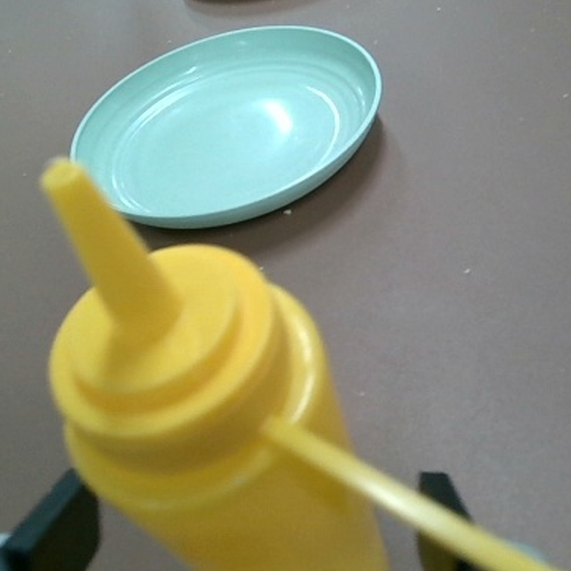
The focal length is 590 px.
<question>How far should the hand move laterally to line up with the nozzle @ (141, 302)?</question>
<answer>left: 1.2 cm</answer>
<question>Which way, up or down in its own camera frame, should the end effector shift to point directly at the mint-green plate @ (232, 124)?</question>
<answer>up</answer>
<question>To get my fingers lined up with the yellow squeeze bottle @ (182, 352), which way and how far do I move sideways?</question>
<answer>left: 0.7 cm</answer>
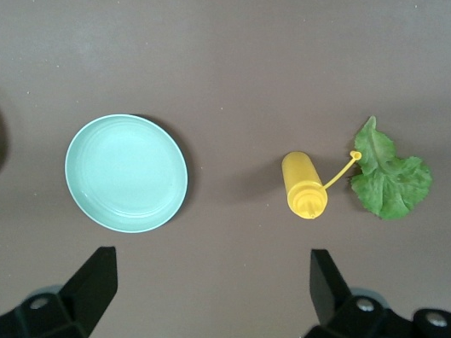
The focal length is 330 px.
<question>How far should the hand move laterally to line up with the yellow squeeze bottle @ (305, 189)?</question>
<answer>right: 9.2 cm</answer>
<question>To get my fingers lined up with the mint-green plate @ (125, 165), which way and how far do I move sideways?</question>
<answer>left: 16.9 cm</answer>
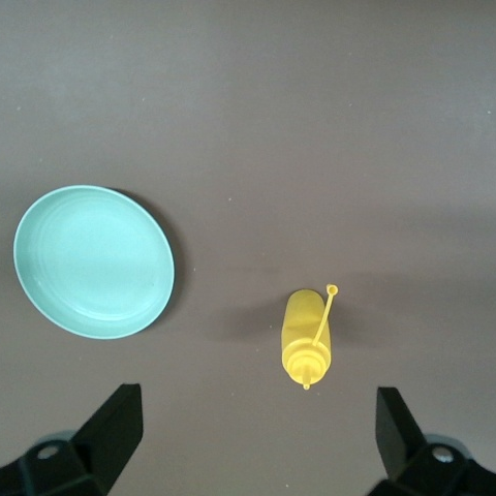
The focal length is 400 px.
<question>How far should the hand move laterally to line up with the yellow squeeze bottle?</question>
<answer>right: 3.0 cm</answer>
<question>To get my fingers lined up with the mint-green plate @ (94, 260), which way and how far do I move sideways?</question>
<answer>left: 23.3 cm</answer>
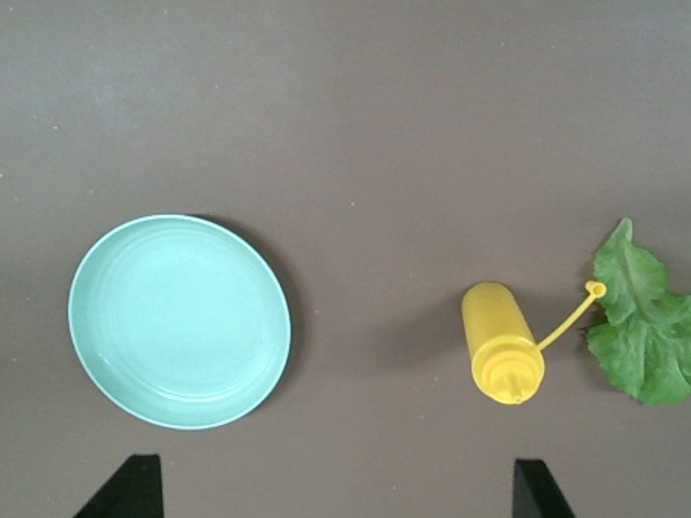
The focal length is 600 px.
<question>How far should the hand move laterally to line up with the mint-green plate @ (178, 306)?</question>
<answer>left: 16.9 cm</answer>
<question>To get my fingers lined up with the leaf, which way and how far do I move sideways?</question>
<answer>right: 25.7 cm</answer>
